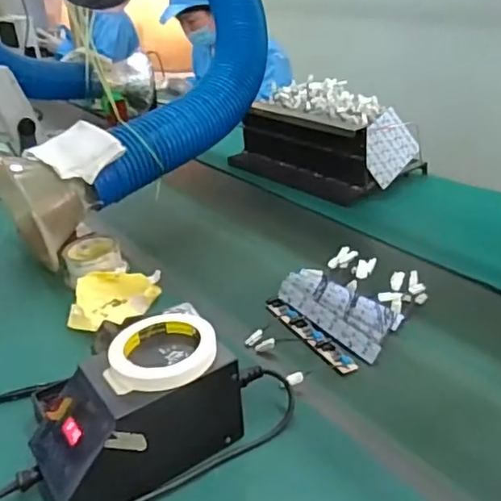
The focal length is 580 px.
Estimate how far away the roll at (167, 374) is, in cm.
57.4
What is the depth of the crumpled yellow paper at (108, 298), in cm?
83.7
